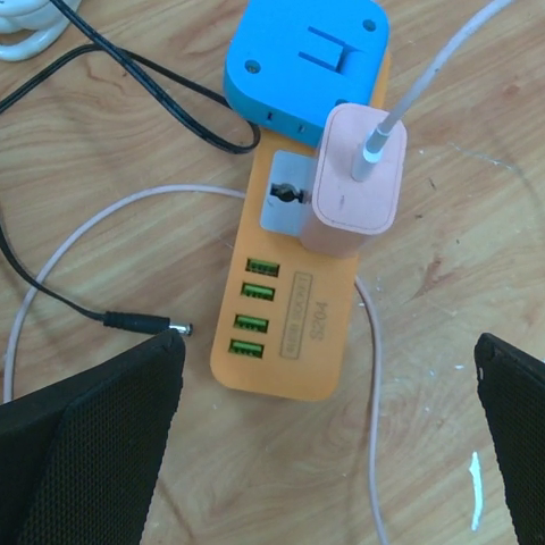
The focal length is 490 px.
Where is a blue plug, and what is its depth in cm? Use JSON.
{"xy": [308, 45], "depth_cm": 18.7}
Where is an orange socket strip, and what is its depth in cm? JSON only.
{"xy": [288, 295], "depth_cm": 18.8}
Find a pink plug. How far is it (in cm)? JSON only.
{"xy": [351, 215], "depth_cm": 15.4}
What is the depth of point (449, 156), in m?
0.25
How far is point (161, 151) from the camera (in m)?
0.22
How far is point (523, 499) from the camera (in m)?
0.11
